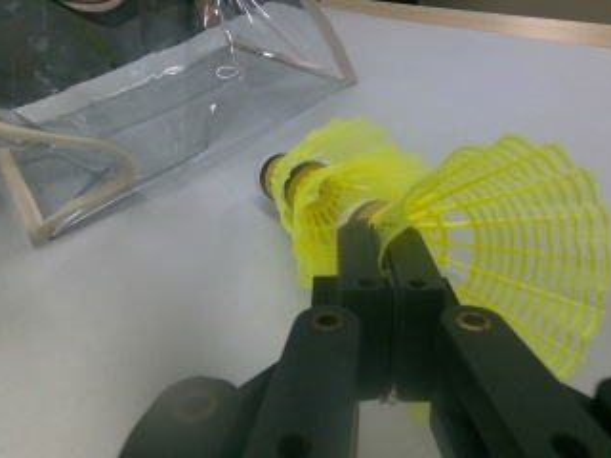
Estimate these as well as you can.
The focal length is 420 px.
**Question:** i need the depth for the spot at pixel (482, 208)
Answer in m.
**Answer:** It's about 0.160 m away.

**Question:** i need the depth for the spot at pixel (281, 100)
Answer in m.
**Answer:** It's about 0.333 m away.

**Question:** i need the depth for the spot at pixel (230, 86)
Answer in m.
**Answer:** It's about 0.376 m away.

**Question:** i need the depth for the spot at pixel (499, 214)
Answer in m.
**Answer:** It's about 0.158 m away.

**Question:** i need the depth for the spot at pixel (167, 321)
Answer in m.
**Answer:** It's about 0.190 m away.

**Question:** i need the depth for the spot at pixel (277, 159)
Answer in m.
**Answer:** It's about 0.216 m away.

